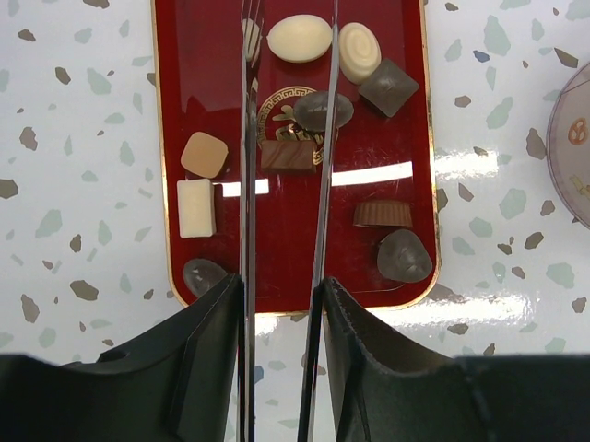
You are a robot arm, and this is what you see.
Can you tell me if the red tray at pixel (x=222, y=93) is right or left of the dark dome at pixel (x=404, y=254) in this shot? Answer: Left.
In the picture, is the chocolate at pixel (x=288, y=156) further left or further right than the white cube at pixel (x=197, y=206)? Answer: Right.
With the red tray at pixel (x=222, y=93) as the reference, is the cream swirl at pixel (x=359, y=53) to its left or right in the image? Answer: Right.
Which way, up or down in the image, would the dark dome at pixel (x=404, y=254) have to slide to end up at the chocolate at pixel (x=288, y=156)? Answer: Up.
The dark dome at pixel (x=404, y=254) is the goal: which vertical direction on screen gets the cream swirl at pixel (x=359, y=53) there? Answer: Down.
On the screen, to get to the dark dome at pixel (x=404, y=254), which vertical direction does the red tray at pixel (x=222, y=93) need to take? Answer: Down.
